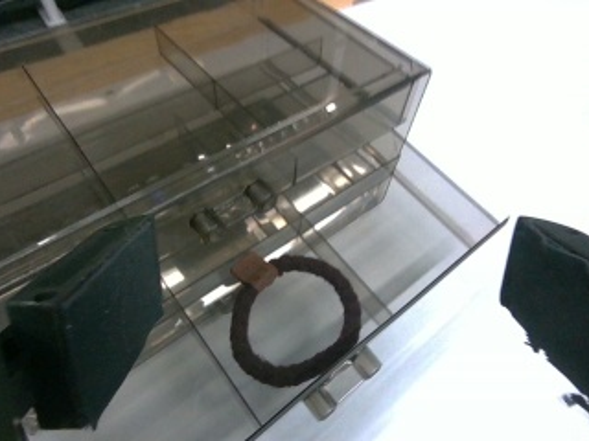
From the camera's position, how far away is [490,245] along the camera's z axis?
26.0 centimetres

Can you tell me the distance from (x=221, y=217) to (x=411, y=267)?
5.53 inches

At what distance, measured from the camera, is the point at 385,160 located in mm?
222

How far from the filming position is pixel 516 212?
10.98 inches

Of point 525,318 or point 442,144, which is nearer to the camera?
point 525,318

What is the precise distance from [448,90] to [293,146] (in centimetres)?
25.2

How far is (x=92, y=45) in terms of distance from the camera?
206mm

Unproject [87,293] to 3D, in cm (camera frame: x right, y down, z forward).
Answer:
(-3.3, 1.2, 6.4)

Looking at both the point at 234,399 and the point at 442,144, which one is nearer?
the point at 234,399

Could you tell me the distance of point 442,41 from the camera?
0.398 m

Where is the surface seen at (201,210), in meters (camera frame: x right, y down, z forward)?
(-0.035, -0.004, 0.149)

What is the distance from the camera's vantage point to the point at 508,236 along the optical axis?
0.266 metres

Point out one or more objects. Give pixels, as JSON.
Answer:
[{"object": "dark brown elastic hair tie", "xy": [297, 318]}]

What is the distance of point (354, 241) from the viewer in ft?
0.832

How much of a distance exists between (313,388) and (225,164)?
8.9 cm

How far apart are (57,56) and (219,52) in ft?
0.286

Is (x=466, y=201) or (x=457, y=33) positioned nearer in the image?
(x=466, y=201)

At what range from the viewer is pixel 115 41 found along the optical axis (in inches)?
8.32
